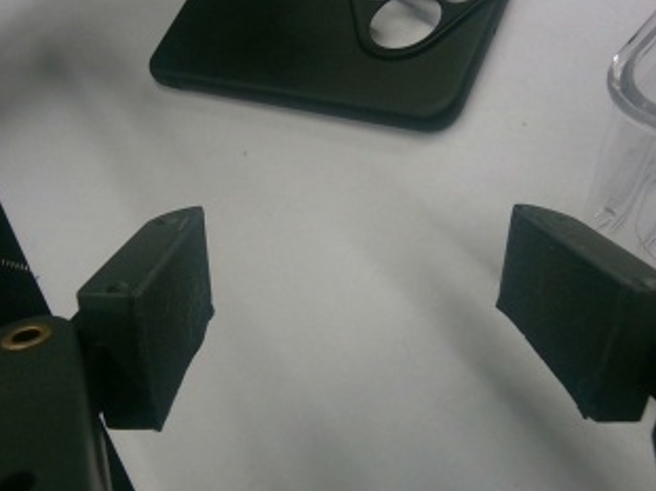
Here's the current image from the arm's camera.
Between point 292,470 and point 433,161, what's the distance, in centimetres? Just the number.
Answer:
11
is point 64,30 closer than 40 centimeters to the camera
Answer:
Yes.
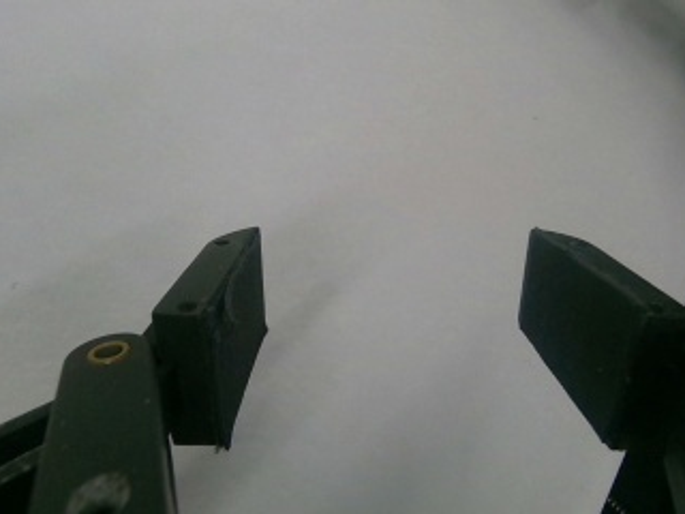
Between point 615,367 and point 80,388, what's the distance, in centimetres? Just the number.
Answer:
8
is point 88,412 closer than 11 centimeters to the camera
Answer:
Yes.
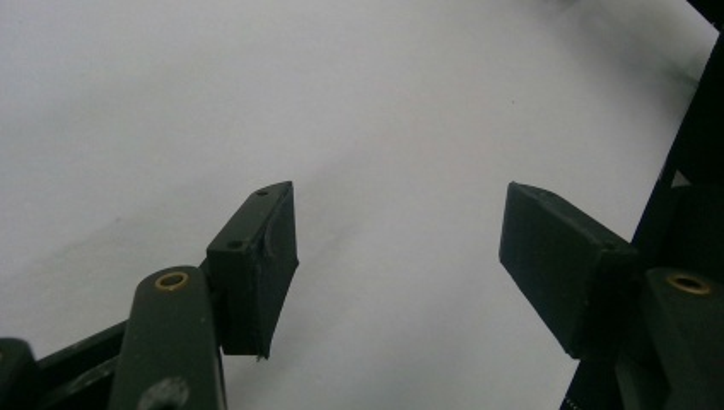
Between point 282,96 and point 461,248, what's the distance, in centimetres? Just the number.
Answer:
12
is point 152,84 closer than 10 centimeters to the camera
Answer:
No.
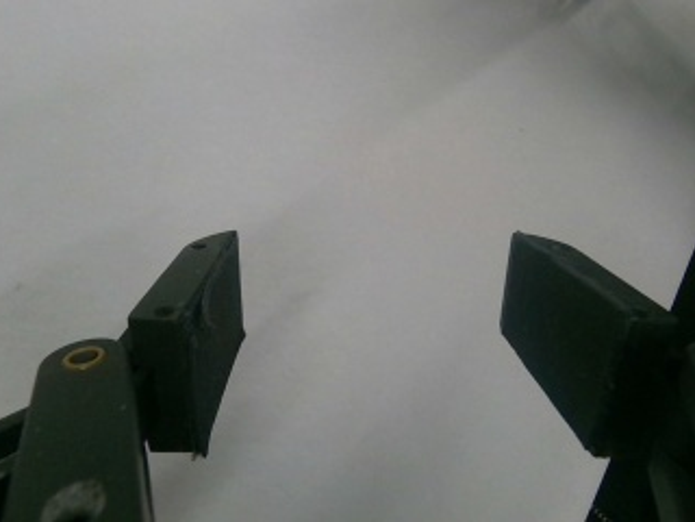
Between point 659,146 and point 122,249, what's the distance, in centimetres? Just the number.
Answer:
31
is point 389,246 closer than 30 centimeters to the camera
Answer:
Yes.
